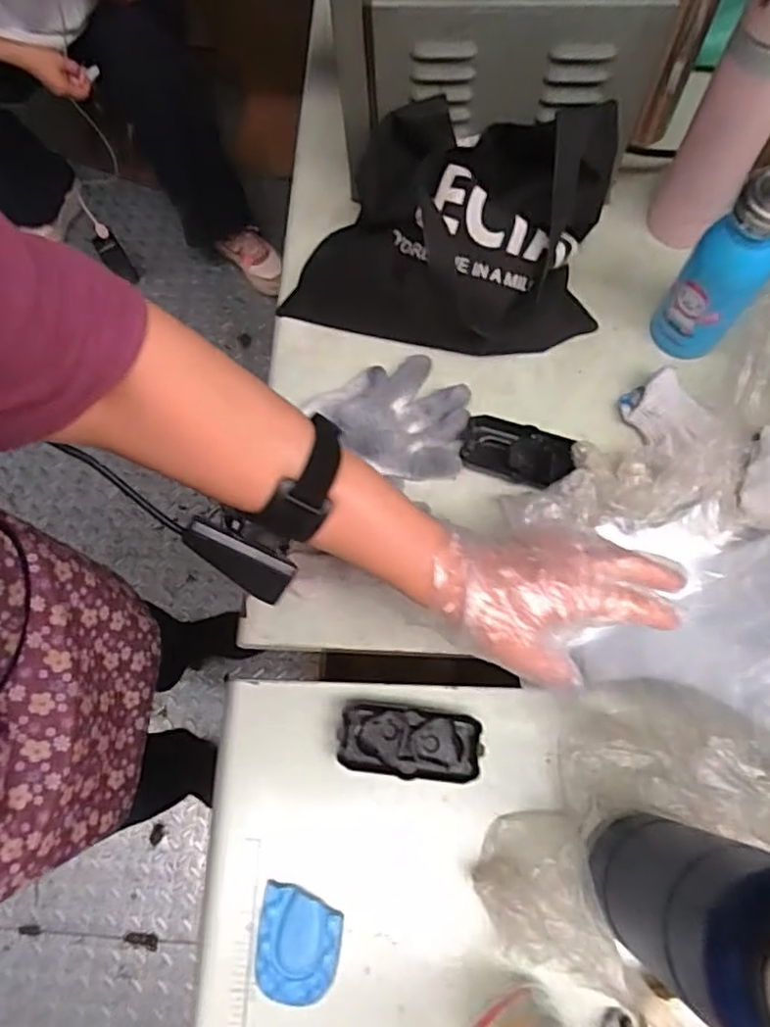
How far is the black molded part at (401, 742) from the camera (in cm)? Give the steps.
Edges: (337, 730), (482, 755)
True span ≈ 11.7 cm
Apparent span = sqrt((482 - 337)^2 + (755 - 730)^2) = 147 px
Focal length ≈ 640 px
Depth = focal length * true span / apparent span = 640 * 11.7 / 147 = 50.9 cm
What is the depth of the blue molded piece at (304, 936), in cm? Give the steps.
Edges: (294, 884), (294, 1007)
True span ≈ 9.1 cm
Apparent span = 1007 - 884 = 123 px
Depth = focal length * true span / apparent span = 640 * 9.1 / 123 = 47.3 cm
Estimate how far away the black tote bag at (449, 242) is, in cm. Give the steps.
Edges: (278, 315), (591, 317)
True span ≈ 29.1 cm
Apparent span = sqrt((591 - 278)^2 + (317 - 315)^2) = 313 px
Depth = focal length * true span / apparent span = 640 * 29.1 / 313 = 59.5 cm
